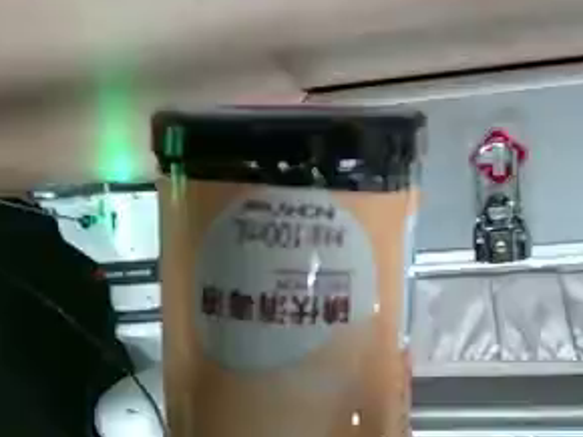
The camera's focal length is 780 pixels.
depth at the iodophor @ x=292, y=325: 110 mm
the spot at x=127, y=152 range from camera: 784 mm
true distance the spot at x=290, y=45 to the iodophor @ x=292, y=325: 302 mm
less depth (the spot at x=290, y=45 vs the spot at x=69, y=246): The spot at x=290, y=45
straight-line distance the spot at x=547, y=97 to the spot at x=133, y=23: 256 mm
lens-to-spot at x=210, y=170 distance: 111 mm
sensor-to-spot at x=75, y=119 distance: 571 mm
